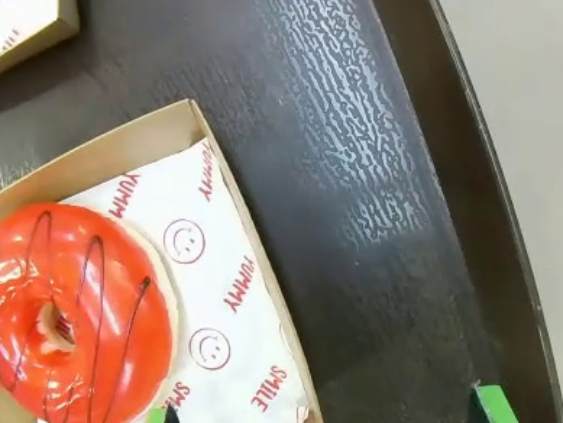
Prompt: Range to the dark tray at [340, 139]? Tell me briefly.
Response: That's 19.3 cm.

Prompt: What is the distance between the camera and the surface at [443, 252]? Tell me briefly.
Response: Close to 18.9 cm.

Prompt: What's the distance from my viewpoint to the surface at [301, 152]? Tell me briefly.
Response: Depth: 19.5 cm.

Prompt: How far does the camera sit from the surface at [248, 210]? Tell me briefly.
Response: Approximately 19.1 cm.

